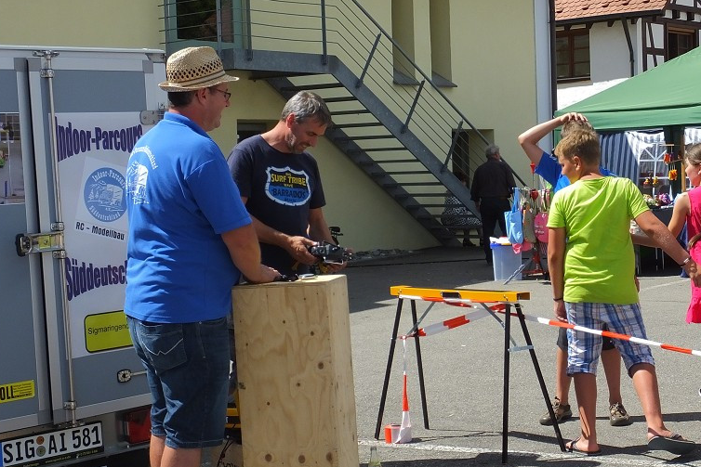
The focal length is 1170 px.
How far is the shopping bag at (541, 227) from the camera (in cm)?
1527.3
